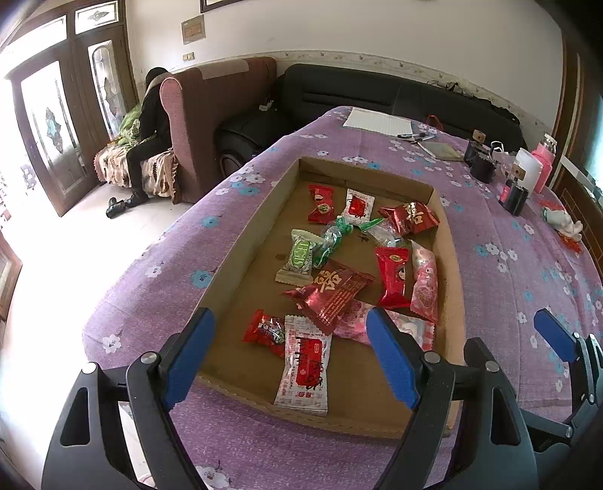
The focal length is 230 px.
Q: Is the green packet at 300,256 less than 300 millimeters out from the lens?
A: Yep.
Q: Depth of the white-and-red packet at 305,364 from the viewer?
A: 6.0 inches.
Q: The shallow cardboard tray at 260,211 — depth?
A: 9.5 inches.
